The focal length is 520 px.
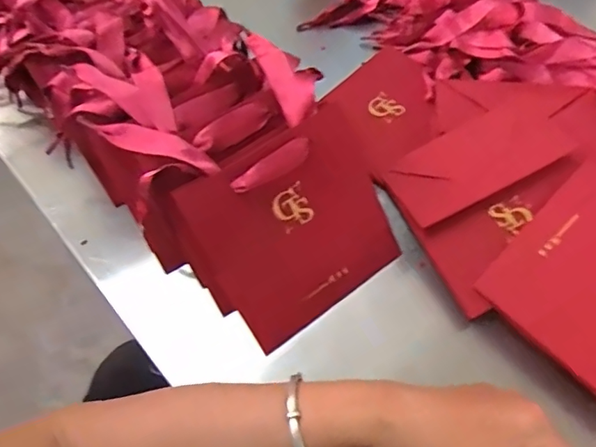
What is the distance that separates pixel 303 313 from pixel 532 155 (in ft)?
0.710

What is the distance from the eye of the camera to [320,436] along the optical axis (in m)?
0.308

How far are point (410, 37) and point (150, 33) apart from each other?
266 mm

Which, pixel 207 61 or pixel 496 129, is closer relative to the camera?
pixel 207 61

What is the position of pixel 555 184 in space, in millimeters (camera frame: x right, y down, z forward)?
(201, -30, 412)

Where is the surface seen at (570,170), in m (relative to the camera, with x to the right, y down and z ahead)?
(0.209, -0.041, 0.407)

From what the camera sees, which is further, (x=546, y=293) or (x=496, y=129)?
(x=496, y=129)

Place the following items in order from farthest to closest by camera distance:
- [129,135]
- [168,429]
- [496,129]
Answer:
[496,129]
[129,135]
[168,429]

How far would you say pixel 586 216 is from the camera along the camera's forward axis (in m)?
0.396

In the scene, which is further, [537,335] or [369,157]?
[369,157]

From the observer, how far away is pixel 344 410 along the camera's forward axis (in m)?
0.307

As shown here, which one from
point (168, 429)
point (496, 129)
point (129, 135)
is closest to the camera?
point (168, 429)

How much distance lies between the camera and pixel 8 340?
1235mm

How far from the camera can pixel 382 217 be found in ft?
1.406

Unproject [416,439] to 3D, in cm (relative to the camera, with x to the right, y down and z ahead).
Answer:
(6.7, 12.2, 29.7)

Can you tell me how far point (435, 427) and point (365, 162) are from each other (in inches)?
8.25

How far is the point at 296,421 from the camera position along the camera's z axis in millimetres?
309

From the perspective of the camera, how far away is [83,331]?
47.97 inches

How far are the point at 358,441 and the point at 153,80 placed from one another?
28.0cm

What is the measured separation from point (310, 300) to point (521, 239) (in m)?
0.166

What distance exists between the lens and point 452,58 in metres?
0.520

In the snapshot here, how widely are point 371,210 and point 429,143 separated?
0.076 m

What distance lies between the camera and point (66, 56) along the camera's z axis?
0.391m
